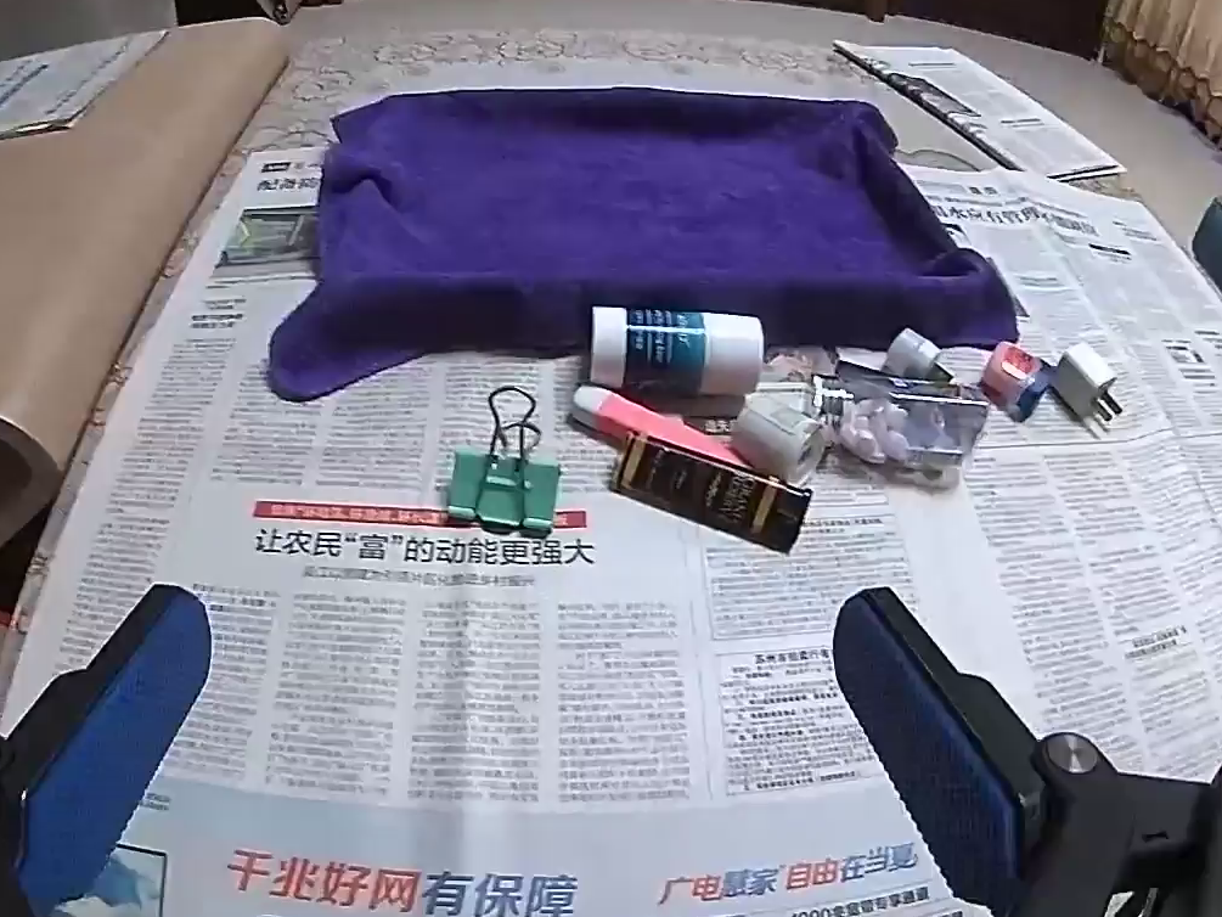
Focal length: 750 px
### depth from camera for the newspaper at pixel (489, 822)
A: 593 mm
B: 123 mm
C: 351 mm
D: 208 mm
D

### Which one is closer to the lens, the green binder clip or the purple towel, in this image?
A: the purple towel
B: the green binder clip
B

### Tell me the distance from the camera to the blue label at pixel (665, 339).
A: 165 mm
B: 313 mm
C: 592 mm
B

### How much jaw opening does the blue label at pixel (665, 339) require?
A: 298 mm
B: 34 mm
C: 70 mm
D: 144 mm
B

